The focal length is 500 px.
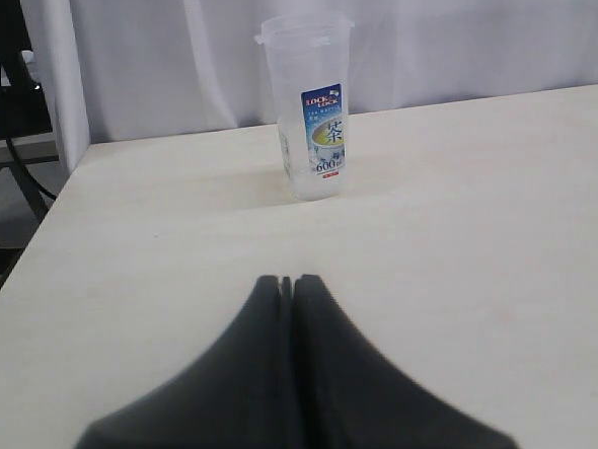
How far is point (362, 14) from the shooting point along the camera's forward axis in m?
0.61

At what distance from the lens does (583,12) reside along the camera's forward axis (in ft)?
2.10

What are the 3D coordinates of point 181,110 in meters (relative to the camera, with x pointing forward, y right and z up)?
(0.655, -0.155, 0.150)

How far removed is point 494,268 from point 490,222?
0.06 metres

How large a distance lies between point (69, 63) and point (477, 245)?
497 millimetres

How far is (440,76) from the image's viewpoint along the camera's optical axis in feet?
2.19

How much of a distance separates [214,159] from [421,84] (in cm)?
29.8

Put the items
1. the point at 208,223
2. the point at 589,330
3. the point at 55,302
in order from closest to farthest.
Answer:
the point at 589,330
the point at 55,302
the point at 208,223

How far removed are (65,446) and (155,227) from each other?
22.9cm

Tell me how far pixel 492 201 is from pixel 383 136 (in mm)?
182

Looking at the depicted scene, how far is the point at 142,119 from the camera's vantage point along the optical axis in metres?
0.66

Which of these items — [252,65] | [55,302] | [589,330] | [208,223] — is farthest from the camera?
[252,65]

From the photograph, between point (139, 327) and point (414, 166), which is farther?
point (414, 166)

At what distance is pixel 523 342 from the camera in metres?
0.34

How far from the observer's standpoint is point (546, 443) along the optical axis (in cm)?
28.4

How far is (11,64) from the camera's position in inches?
28.70

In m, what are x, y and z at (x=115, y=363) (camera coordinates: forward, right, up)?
(0.360, -0.130, -0.098)

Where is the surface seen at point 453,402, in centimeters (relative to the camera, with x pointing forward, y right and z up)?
(30.9, 9.3, -10.7)

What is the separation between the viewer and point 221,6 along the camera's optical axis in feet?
1.91

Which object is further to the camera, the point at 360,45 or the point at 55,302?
the point at 360,45

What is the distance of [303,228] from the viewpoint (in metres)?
0.47

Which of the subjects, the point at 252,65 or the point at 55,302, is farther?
the point at 252,65

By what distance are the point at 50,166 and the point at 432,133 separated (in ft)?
1.81
